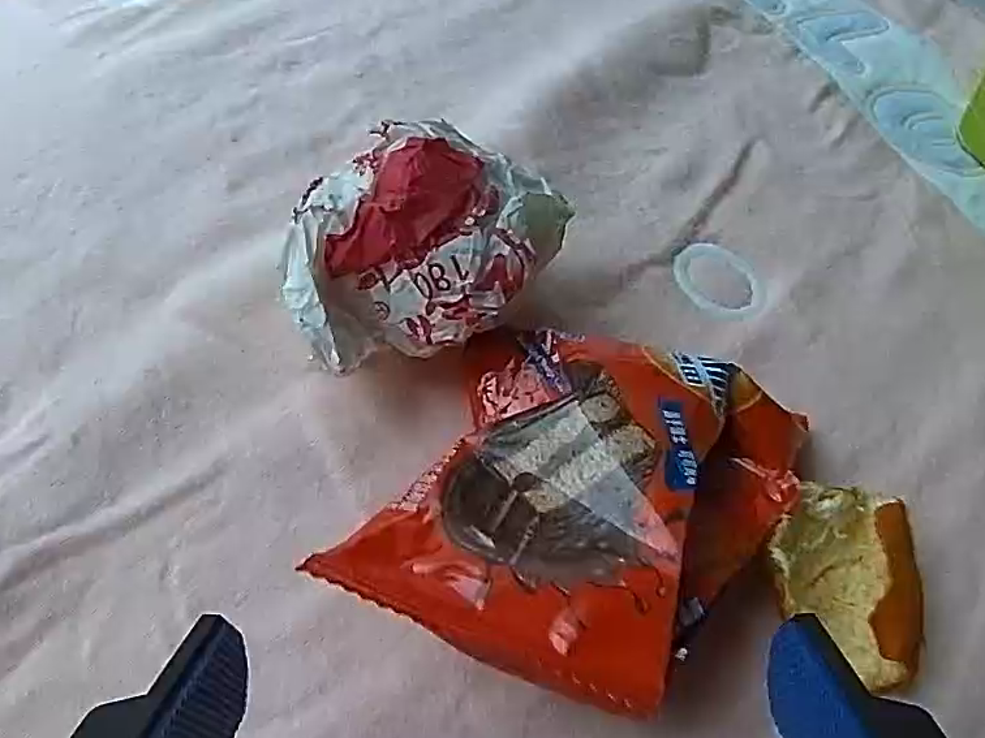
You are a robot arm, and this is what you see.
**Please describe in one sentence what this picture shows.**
A crumpled wrapper, an opened snack packet and what appears to be a piece of bread or peel lie on a pale, wrinkled fabric surface, with the two tips of a gripper visible at the bottom of the frame.

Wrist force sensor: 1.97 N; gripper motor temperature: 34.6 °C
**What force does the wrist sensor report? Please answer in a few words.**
1.97 N.

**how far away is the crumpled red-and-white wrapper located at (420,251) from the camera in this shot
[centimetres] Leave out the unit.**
16.2

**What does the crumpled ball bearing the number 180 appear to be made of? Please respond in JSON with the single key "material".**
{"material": "paper or thin plastic"}

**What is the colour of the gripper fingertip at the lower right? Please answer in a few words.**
Blue and black.

